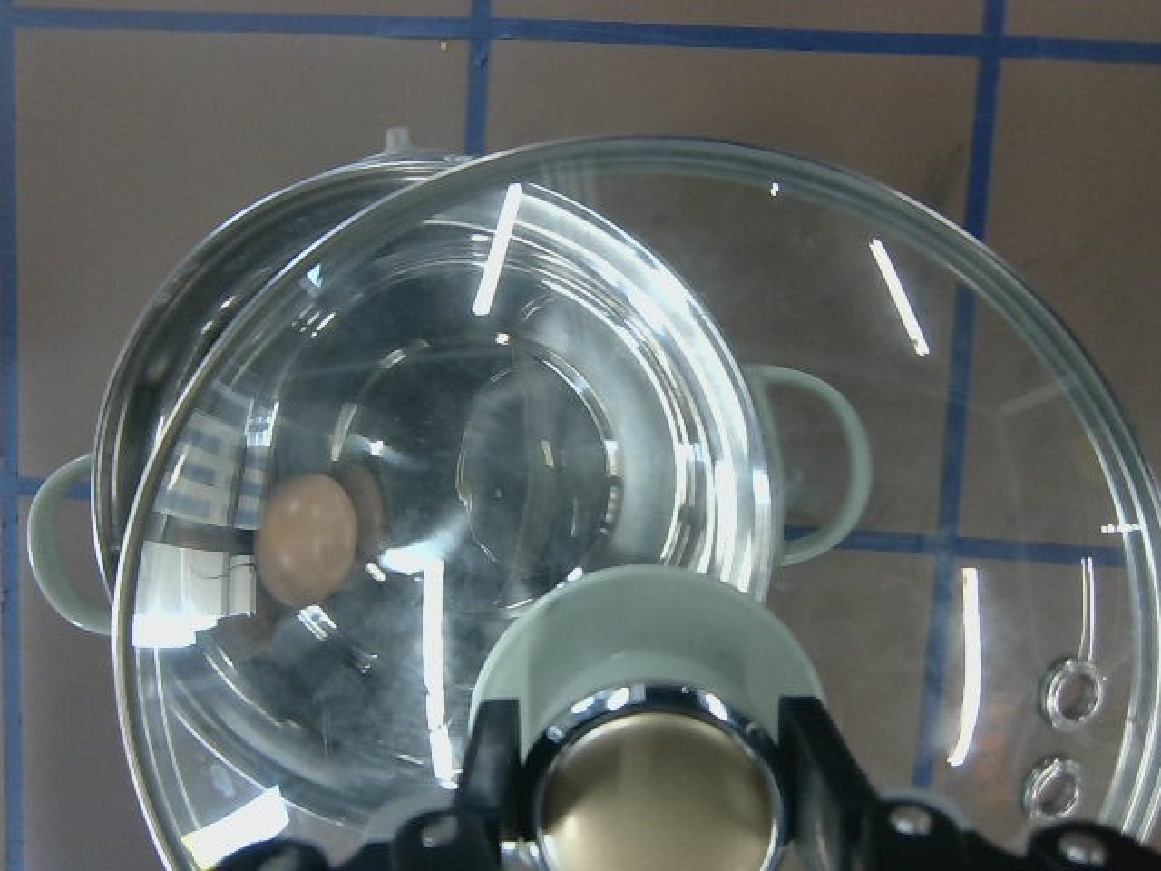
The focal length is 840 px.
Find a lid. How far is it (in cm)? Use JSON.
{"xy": [389, 516], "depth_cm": 28.9}
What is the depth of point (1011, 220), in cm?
40.0
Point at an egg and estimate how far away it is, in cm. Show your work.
Location: (309, 530)
Edges: (298, 607), (315, 474)
Apparent size = √((315 − 298)² + (607 − 474)²) = 134 px
Real size ≈ 4.3 cm
Distance from the camera = focal length × real size ÷ apparent size = 840 × 4.3 ÷ 134 = 27.0 cm
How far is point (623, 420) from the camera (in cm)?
29.6
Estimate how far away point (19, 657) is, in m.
0.448
